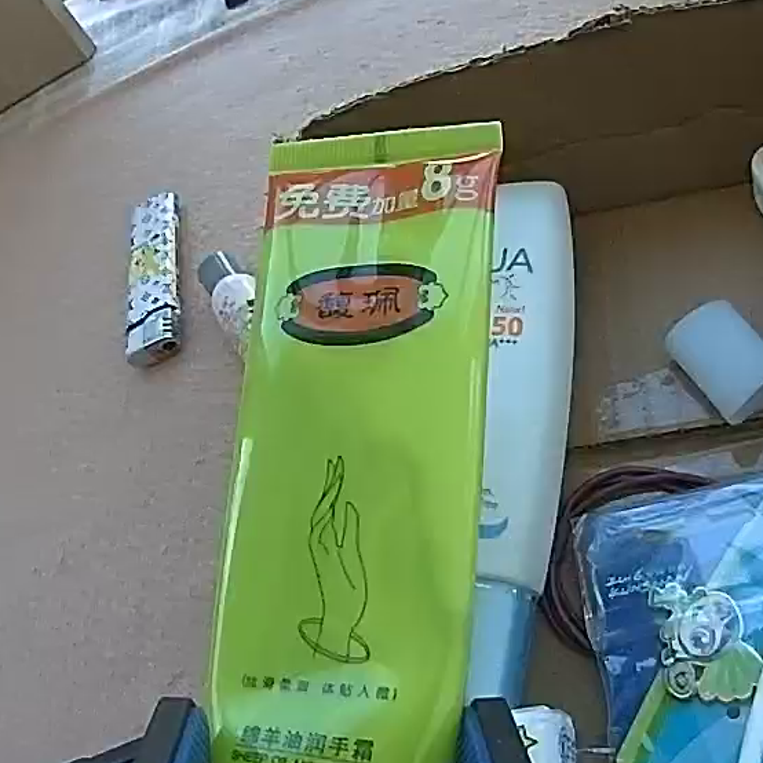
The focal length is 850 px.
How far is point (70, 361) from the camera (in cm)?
34.2
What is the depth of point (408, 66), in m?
0.313
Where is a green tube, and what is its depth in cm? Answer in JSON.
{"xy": [358, 463], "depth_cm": 12.9}
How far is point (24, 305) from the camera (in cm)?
37.9
